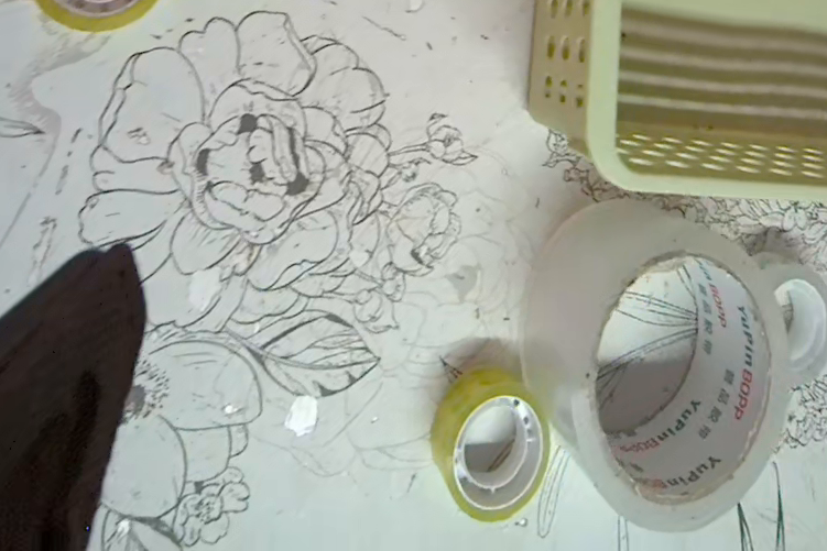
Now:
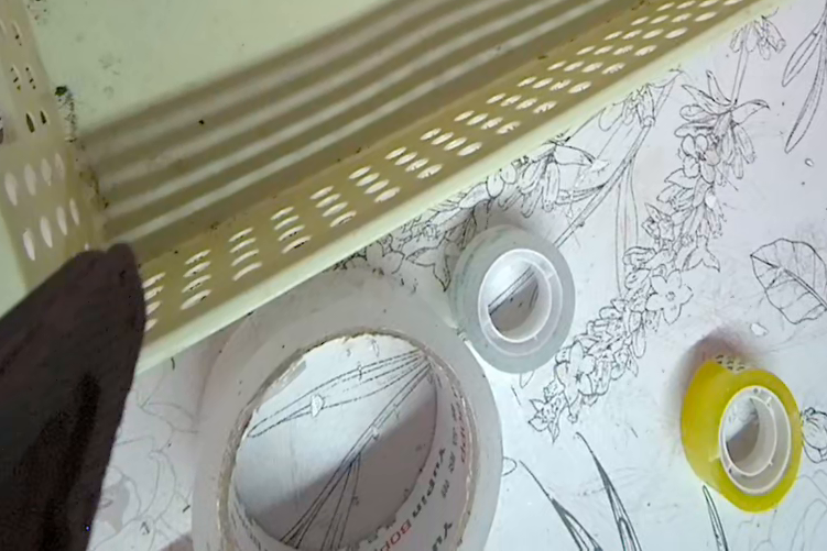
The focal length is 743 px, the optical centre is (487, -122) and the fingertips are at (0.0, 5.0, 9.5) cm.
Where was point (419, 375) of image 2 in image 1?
[687, 332]
